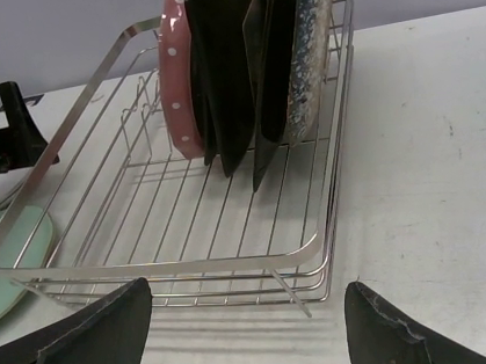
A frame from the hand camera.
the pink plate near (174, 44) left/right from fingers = 7.6cm left.
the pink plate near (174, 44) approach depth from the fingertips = 30.4cm.
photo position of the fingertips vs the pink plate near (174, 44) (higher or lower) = Lower.
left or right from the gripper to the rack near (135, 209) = Left.
